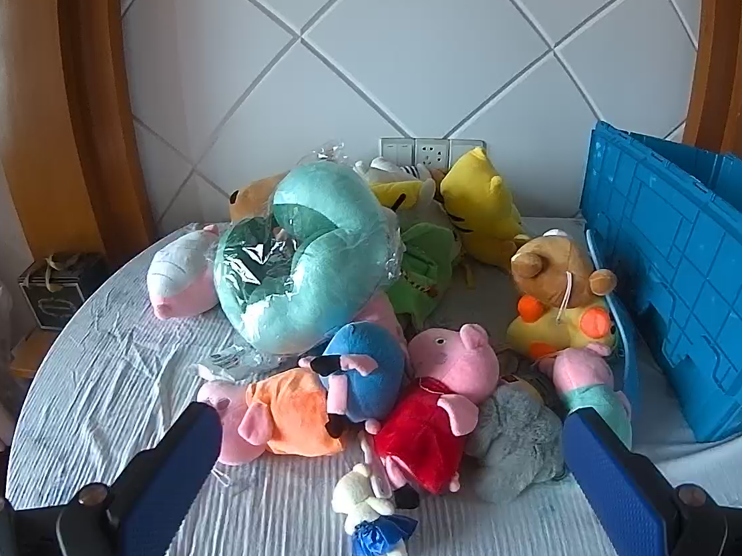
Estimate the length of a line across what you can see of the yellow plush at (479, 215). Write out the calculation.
Physical size ≈ 11.0 cm
Endpoints: (455, 227), (512, 199)
Size in pixels = √((512 − 455)² + (227 − 199)²) = 64 px
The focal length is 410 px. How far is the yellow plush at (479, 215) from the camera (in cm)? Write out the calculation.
Depth = focal length × physical size ÷ size in pixels = 410 × 11.0 ÷ 64 = 70.5 cm
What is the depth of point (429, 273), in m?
0.655
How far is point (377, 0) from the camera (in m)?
0.737
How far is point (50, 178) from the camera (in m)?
0.734
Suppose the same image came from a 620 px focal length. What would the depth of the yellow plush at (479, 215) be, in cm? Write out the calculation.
Depth = focal length × physical size ÷ size in pixels = 620 × 11.0 ÷ 64 = 106.6 cm
